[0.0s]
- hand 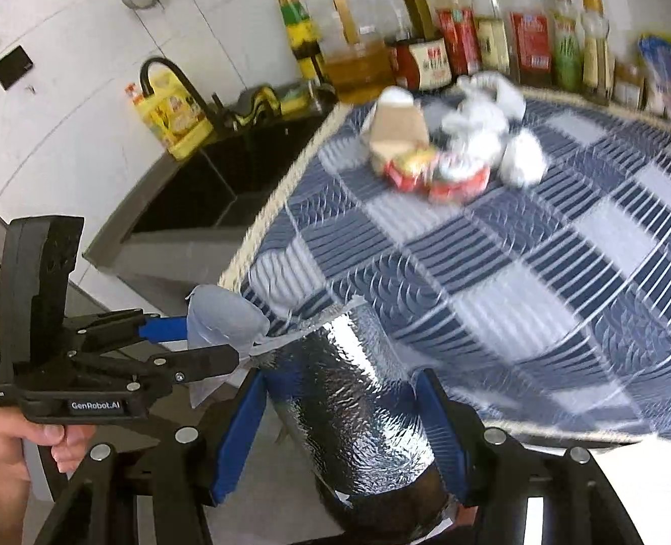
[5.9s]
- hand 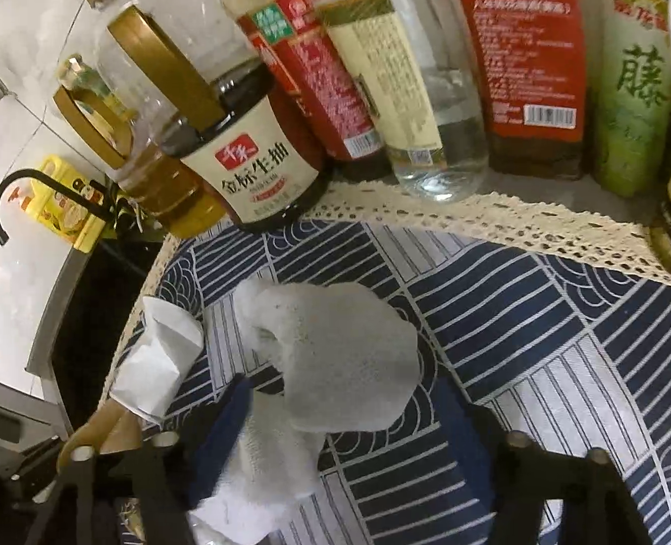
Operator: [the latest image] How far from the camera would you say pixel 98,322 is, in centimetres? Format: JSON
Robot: {"answer_cm": 56.6}
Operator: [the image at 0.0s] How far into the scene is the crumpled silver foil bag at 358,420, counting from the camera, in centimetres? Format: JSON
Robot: {"answer_cm": 10.0}
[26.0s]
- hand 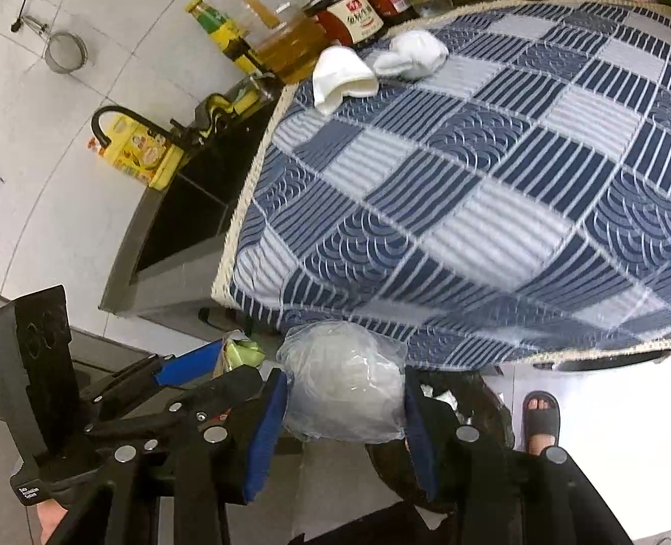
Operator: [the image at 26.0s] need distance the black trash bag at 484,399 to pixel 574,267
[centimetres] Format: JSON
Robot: {"answer_cm": 35.9}
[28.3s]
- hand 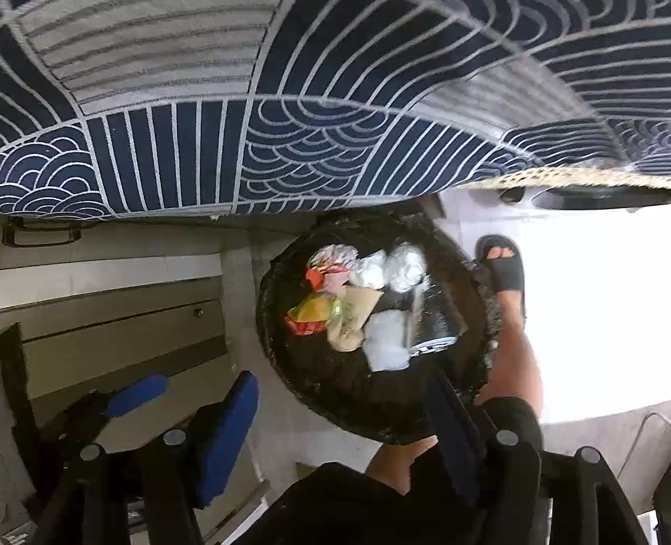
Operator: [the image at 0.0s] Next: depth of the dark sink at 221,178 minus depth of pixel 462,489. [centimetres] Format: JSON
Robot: {"answer_cm": 72.0}
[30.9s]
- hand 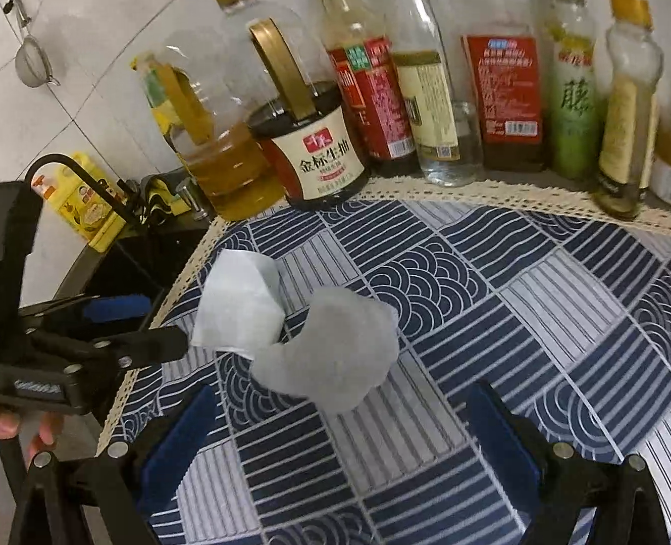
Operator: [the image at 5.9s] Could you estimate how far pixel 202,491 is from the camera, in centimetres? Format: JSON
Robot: {"answer_cm": 6.7}
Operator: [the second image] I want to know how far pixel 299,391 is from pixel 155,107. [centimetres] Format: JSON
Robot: {"answer_cm": 25.2}
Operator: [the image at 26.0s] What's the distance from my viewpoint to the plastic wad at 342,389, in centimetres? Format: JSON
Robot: {"answer_cm": 9.6}
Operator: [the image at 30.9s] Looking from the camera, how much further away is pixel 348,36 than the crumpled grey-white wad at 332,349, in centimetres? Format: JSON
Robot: {"answer_cm": 5.0}
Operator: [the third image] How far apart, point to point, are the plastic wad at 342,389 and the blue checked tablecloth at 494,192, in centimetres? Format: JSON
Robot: {"answer_cm": 17.1}
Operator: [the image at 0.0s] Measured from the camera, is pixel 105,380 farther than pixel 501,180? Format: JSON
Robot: {"answer": false}
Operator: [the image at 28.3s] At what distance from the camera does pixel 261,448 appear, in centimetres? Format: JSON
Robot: {"answer_cm": 106.8}
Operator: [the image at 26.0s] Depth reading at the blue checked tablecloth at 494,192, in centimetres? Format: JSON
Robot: {"answer_cm": 19.0}
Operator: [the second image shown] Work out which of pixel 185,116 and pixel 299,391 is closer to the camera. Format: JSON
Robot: {"answer": "pixel 299,391"}
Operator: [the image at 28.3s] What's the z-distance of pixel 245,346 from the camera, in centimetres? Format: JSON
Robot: {"answer_cm": 101.9}
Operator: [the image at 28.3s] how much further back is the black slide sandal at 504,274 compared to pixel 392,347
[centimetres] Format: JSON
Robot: {"answer_cm": 31.6}
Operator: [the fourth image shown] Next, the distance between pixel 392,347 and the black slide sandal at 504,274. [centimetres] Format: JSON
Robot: {"answer_cm": 47.7}
